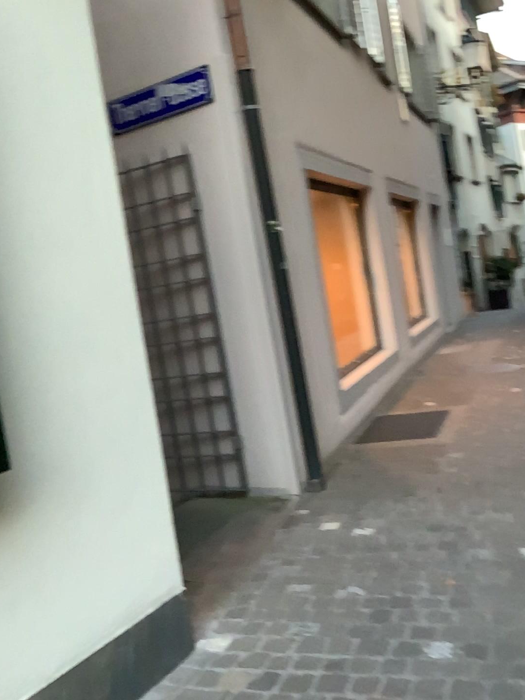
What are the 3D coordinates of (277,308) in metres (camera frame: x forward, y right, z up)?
(4.60, 0.09, 0.25)

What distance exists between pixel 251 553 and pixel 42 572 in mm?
1656

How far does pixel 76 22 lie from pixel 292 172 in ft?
7.37

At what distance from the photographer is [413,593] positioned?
10.2 ft

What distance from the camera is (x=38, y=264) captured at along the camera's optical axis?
7.95 feet

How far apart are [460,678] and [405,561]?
97 centimetres

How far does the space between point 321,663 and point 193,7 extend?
370cm

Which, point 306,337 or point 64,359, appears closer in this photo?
point 64,359

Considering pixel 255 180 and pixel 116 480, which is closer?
pixel 116 480

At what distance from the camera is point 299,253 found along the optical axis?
4.74 m

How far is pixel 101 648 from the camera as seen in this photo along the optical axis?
8.20 feet

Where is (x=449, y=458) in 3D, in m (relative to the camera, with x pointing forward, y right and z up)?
(4.90, 1.17, -0.68)

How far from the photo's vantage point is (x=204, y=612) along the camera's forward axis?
3.21 meters

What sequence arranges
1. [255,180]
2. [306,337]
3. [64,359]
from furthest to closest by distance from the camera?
1. [306,337]
2. [255,180]
3. [64,359]

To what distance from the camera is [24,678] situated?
2.25m

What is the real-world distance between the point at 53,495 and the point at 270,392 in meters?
2.36

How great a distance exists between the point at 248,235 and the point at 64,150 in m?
2.04

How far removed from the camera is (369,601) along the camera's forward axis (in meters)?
3.10

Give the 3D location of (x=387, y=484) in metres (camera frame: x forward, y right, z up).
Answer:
(4.63, 0.74, -0.79)

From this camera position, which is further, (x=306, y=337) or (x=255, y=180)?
(x=306, y=337)

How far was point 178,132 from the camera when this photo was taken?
481 cm

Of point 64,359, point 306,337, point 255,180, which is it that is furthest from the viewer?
point 306,337

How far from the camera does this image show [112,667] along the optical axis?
2.53 meters
